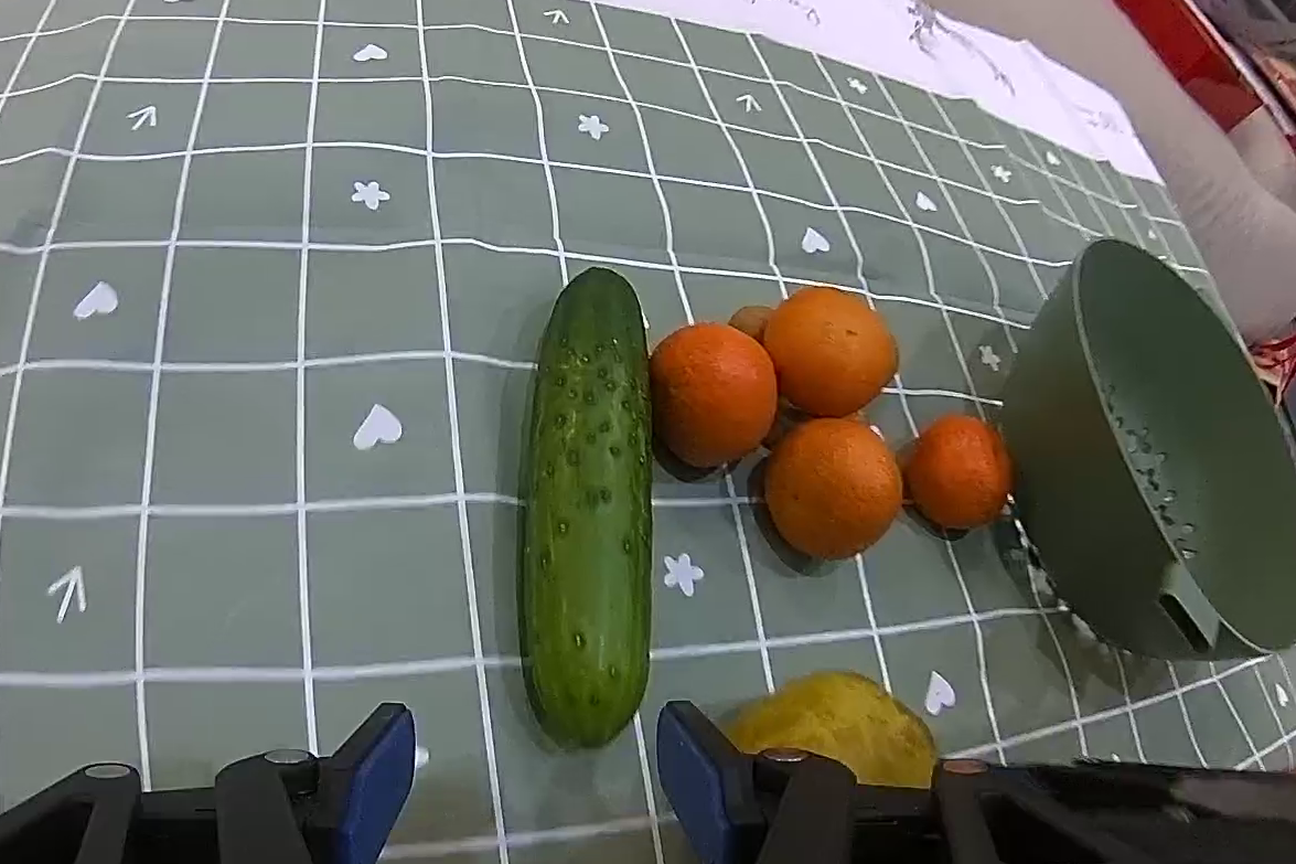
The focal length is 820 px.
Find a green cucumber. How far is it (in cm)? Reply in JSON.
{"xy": [589, 518], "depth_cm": 21.8}
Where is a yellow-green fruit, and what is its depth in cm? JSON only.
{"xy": [841, 716], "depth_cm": 19.9}
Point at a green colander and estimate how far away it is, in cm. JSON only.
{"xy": [1166, 572], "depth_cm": 21.7}
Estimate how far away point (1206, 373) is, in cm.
31.3
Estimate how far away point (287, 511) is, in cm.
23.2
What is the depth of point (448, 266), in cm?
27.9
